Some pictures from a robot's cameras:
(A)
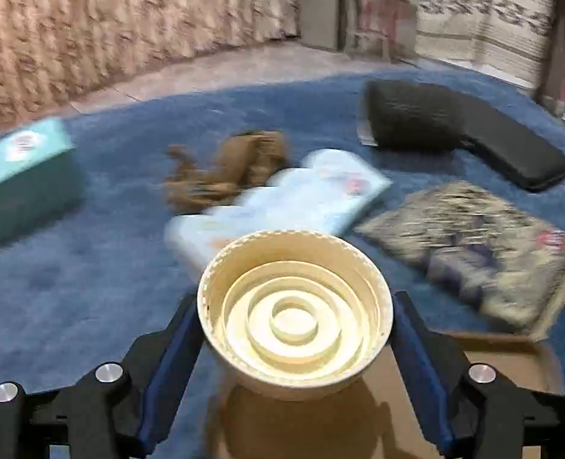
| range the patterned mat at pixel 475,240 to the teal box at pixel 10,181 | 0.311m |
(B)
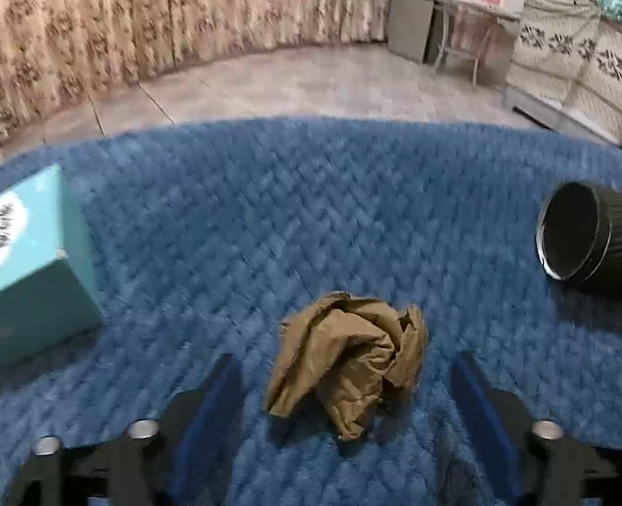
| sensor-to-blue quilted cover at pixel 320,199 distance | 0.200m |
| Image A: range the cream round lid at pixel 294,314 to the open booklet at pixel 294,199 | 0.125m |
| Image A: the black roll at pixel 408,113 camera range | 0.266m |
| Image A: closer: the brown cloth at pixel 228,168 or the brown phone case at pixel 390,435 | the brown phone case |
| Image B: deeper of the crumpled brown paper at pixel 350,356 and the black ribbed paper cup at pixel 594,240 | the black ribbed paper cup |
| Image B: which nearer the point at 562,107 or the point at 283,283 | the point at 283,283 |
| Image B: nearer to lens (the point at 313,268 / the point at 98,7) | the point at 313,268 |
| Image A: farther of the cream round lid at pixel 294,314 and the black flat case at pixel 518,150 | the black flat case |
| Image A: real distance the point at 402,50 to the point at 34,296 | 2.703m |
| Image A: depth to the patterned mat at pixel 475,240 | 0.204m |
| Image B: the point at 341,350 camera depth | 0.108m |
